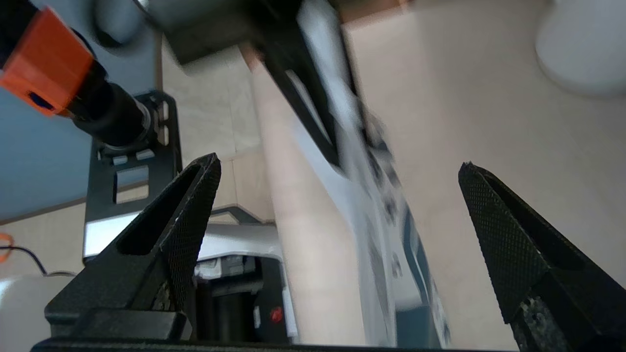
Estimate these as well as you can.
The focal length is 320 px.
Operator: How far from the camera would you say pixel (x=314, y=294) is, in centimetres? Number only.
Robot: 25.3
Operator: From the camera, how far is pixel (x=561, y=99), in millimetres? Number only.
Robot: 267
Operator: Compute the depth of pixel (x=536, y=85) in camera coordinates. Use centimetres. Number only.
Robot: 27.6
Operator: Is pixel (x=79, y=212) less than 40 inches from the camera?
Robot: no
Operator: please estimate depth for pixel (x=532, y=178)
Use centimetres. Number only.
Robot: 25.0
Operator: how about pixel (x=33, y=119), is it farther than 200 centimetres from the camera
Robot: no
